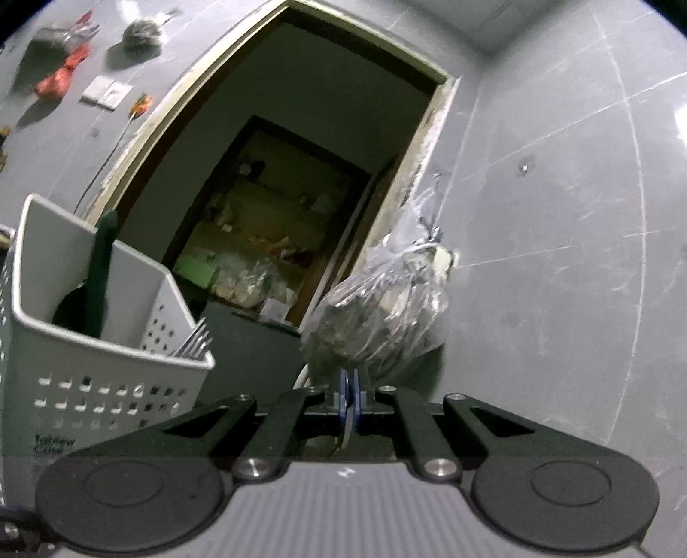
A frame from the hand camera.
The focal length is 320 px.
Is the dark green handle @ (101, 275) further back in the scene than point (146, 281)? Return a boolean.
False
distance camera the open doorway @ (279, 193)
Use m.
Approx. 2.023 meters
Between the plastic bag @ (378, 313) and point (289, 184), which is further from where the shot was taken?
Point (289, 184)
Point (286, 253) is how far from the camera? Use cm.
Approx. 199.4 centimeters
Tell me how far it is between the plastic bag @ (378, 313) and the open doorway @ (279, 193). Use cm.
Approx. 174.2 centimeters
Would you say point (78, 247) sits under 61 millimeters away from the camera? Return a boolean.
False
